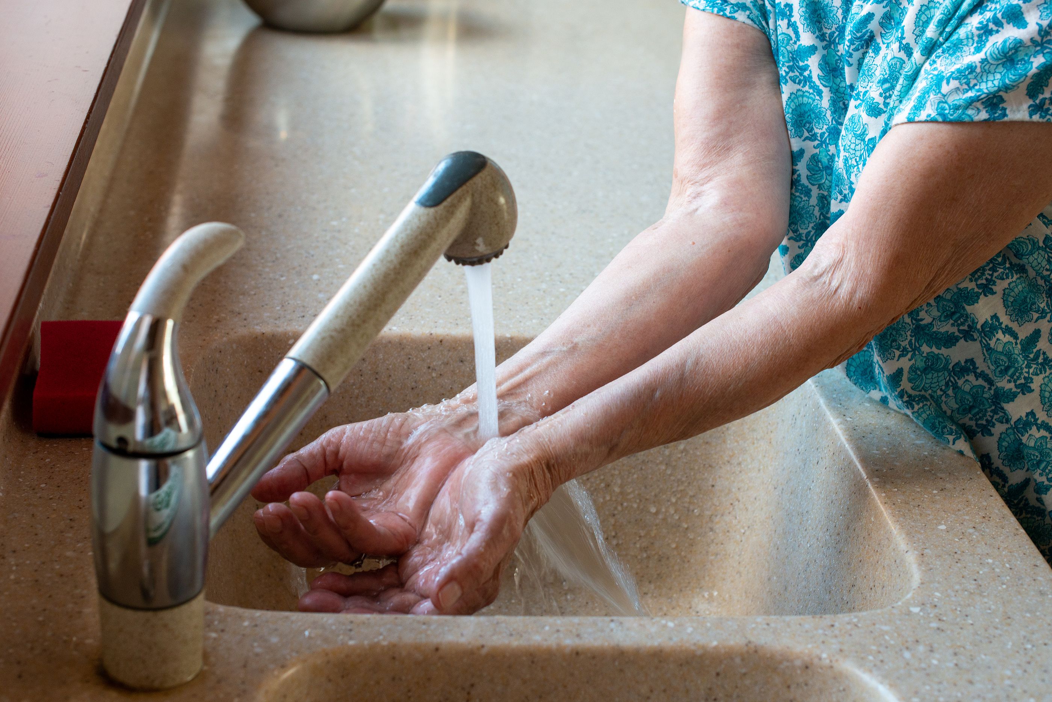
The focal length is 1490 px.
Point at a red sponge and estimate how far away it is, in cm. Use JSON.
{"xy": [70, 374], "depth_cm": 94.4}
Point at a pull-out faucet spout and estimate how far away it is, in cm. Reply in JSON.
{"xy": [171, 434], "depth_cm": 69.7}
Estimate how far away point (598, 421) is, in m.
0.937
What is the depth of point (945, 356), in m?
1.034
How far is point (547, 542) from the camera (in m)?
1.060
